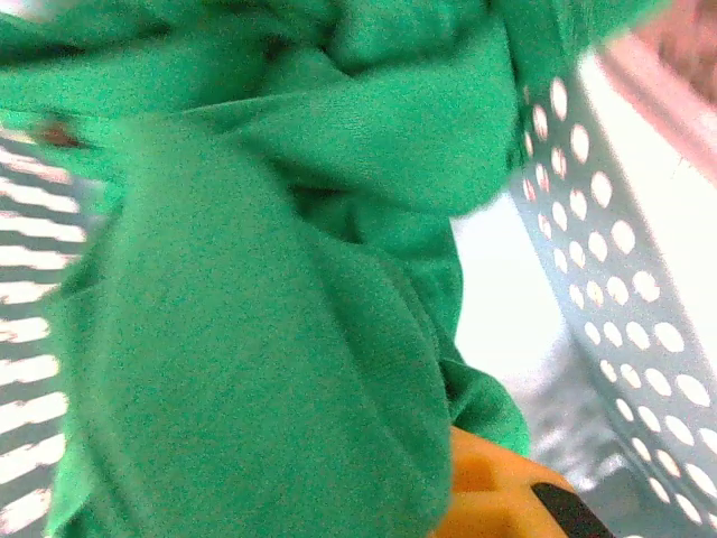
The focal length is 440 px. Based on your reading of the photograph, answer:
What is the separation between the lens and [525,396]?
0.606 feet

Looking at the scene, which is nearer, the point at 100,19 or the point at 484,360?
the point at 100,19

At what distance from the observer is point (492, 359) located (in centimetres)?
18.8

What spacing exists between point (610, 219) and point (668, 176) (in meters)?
0.09

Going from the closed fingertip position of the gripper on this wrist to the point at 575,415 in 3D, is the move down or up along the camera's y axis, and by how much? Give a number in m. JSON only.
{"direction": "down", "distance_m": 0.026}

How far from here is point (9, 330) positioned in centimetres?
21.3

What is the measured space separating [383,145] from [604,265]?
0.08 m

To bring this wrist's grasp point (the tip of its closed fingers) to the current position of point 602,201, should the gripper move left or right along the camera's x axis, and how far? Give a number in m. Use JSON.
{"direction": "right", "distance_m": 0.067}

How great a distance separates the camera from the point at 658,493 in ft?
0.55

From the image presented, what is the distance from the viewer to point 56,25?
0.12 metres

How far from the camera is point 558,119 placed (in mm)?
131

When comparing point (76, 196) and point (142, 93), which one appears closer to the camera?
point (142, 93)

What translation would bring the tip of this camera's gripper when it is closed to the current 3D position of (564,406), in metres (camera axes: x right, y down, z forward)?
(0.084, 0.022, 0.089)

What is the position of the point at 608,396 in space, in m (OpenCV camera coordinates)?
(0.095, 0.049, 0.167)

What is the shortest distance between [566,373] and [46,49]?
210 millimetres

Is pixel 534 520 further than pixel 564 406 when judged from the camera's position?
No

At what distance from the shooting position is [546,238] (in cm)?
17.0

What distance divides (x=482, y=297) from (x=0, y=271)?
0.24m

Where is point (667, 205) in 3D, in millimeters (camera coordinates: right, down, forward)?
(130, -27, 185)

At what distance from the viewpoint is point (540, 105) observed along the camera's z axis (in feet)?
0.46

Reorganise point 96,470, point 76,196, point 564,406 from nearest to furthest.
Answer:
point 96,470 → point 564,406 → point 76,196

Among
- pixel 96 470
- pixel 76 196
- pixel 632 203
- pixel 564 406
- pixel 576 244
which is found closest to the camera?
pixel 96 470

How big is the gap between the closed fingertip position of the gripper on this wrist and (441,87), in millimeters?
88

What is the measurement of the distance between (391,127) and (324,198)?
0.087 ft

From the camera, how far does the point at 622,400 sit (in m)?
0.15

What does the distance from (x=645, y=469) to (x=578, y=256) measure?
0.274ft

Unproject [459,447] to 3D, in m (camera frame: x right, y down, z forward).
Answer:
(0.016, 0.030, 0.072)
